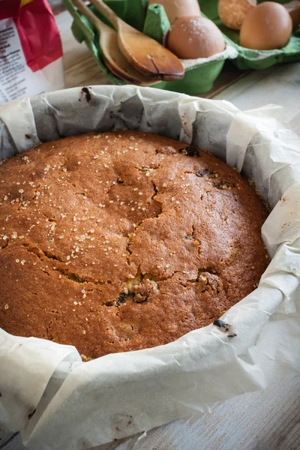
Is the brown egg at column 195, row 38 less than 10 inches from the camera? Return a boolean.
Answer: False
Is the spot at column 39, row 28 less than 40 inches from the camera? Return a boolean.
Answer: True
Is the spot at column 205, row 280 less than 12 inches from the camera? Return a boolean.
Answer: False
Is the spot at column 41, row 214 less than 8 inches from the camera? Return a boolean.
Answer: False
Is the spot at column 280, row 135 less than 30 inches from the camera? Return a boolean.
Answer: True
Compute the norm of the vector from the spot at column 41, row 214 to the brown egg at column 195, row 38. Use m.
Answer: Roughly 0.204 meters.
